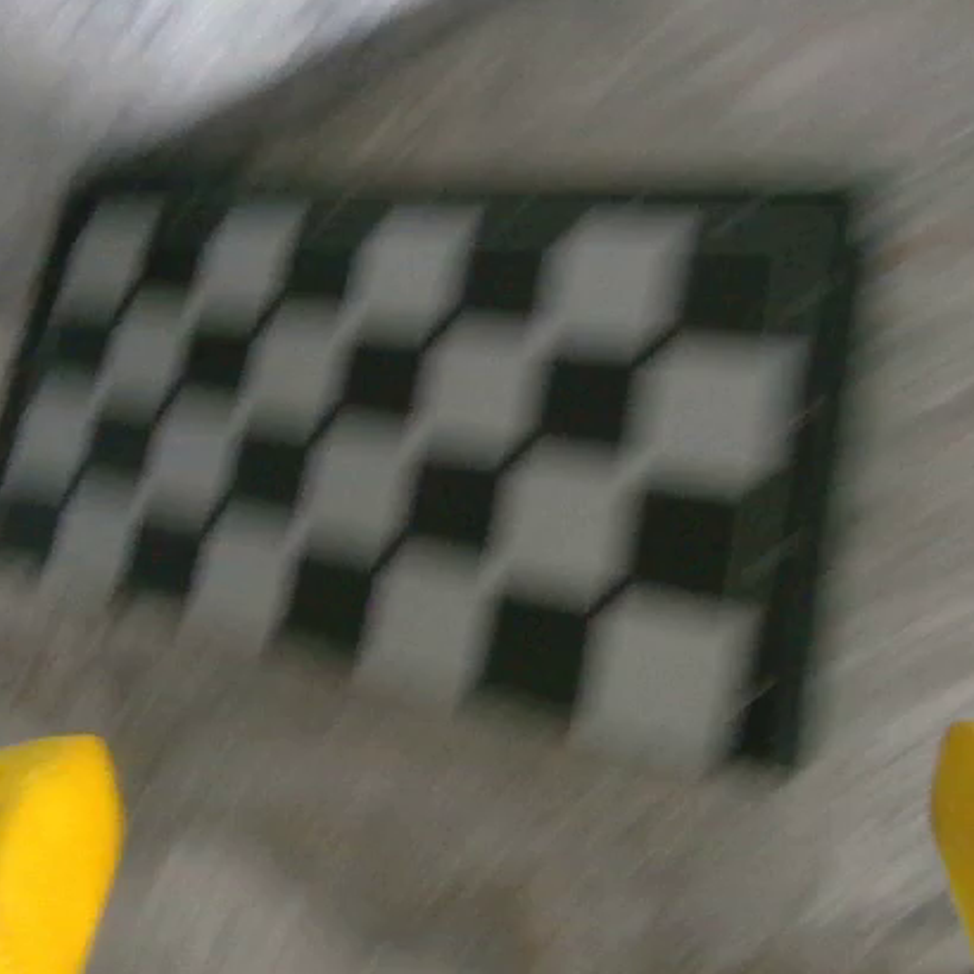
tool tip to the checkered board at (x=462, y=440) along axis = 21 cm
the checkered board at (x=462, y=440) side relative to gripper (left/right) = Left
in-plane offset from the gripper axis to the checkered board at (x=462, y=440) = Left by 2 cm; down by 7 cm
